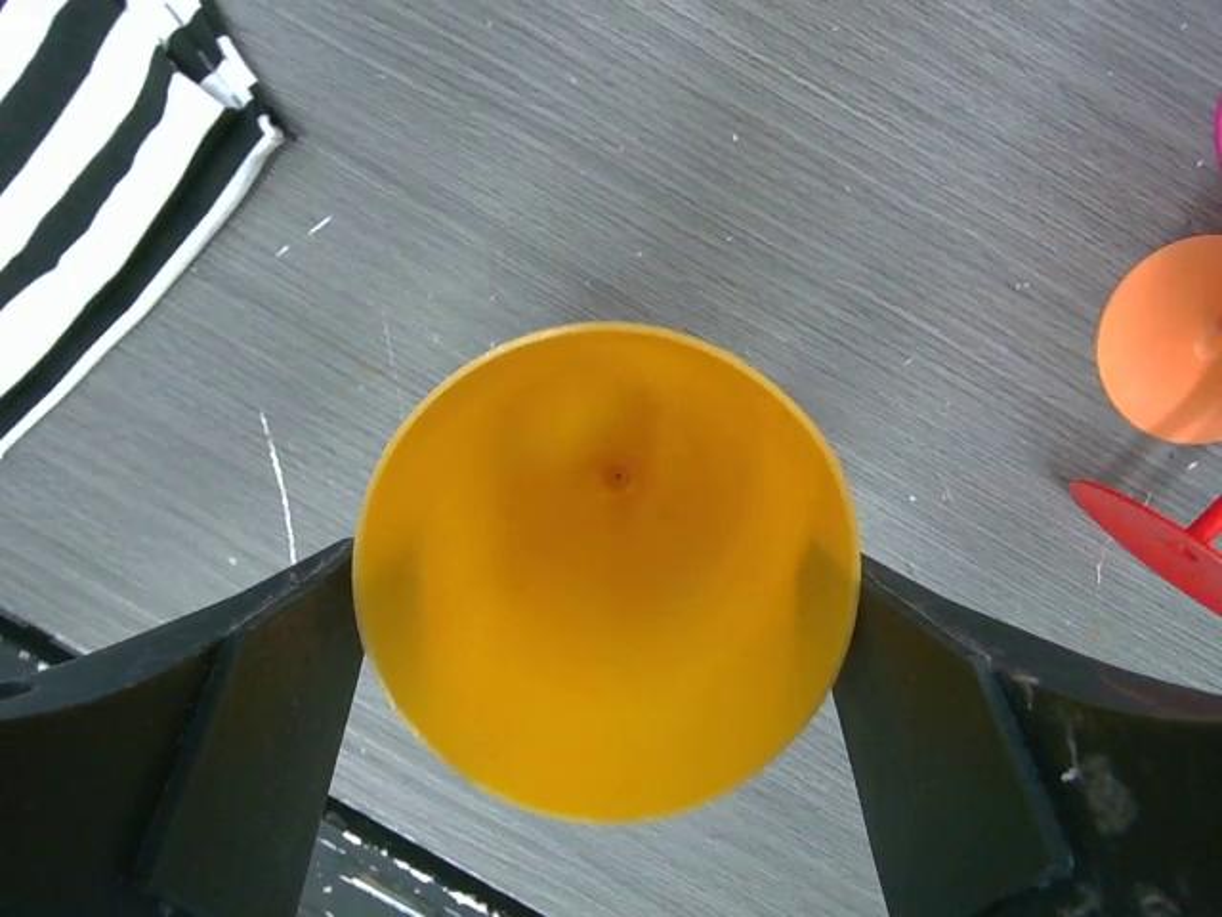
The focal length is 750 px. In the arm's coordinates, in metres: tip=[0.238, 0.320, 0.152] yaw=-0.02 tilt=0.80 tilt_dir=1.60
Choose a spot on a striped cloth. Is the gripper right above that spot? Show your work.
Striped cloth: pixel (138, 125)
Going straight down, the gripper lands at: (612, 485)
Error right in the image ≈ -0.166 m
Error up in the image ≈ 0.128 m
Image right, in the arm's axes = (cos(yaw), sin(yaw)) = (cos(-0.02), sin(-0.02)) = (1.000, -0.020)
Image up, in the arm's axes = (-sin(yaw), cos(yaw)) = (0.020, 1.000)
Move = error right * image right + error up * image up = -0.166 * (1.000, -0.020) + 0.128 * (0.020, 1.000) = (-0.163, 0.131) m
Target = tip + move = (0.238, 0.320) + (-0.163, 0.131) = (0.075, 0.451) m
Distance to move = sqrt((-0.163)^2 + 0.131^2) = 0.209 m
Lined up (within 0.02 m)? 0.209 >= 0.02, so no
